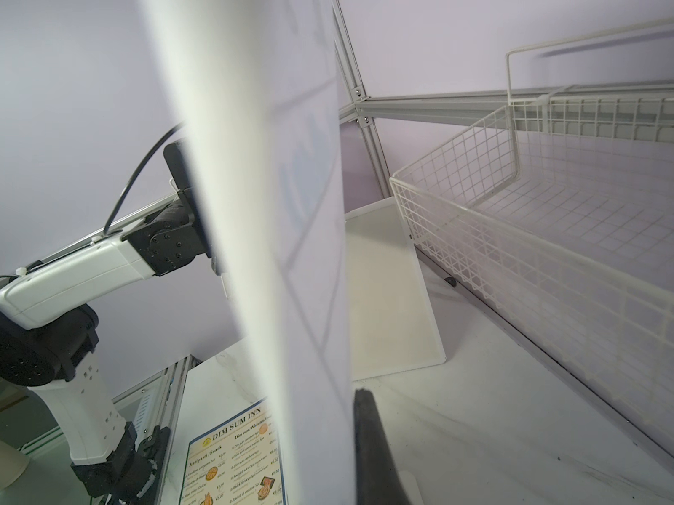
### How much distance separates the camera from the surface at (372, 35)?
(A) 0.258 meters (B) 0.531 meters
B

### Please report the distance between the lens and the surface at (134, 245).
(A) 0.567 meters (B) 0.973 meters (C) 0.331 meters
C

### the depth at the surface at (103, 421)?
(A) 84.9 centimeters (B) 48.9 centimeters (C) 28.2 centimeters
B

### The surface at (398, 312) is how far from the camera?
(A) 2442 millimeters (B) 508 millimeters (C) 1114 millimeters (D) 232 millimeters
B

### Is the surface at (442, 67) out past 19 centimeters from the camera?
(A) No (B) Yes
B

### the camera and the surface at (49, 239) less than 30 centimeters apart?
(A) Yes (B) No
B

